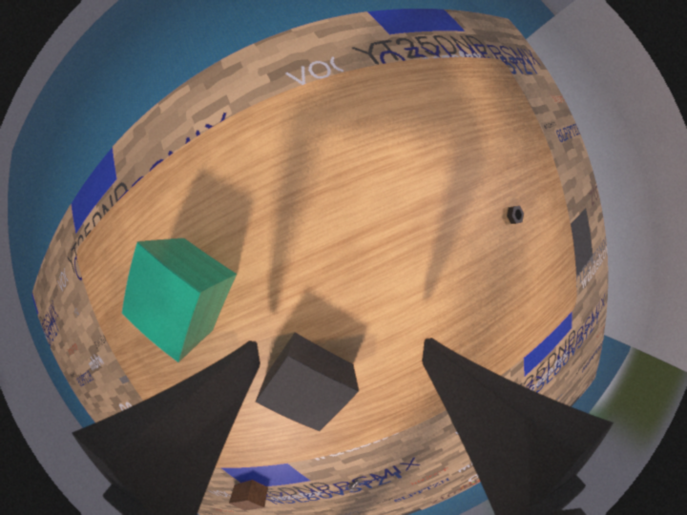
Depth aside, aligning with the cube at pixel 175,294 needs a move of 7.5 centimetres left and 3.7 centimetres up.
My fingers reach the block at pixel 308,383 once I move 1.7 centimetres left, 1.6 centimetres down and 0.5 centimetres back.
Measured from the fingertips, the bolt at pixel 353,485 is 19.5 centimetres away.
